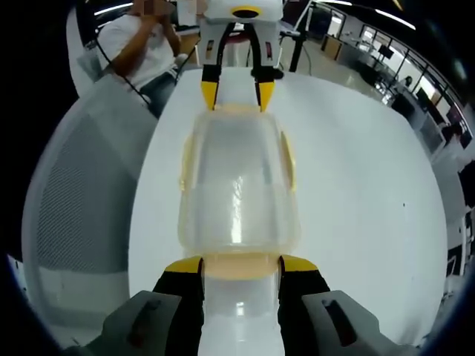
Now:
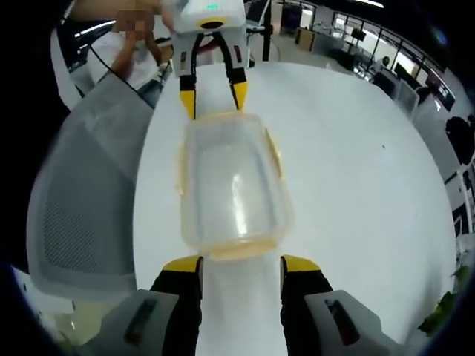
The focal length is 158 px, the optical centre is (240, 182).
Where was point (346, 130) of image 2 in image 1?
[373, 183]
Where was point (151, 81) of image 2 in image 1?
[164, 75]
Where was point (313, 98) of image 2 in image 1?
[345, 133]
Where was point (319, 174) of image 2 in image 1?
[336, 244]
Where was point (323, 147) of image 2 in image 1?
[347, 208]
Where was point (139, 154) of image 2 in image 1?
[136, 177]
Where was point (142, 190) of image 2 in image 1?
[137, 234]
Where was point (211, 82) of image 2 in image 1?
[231, 92]
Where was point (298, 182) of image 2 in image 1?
[312, 254]
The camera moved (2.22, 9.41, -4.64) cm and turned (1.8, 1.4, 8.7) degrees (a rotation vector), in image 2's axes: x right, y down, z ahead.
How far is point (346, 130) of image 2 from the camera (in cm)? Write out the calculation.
In image 1: (373, 183)
Lens distortion: too large to triangulate
Depth ≈ 30.8 cm
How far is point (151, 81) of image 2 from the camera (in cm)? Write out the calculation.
In image 1: (164, 75)
Lens distortion: too large to triangulate
Depth ≈ 60.7 cm
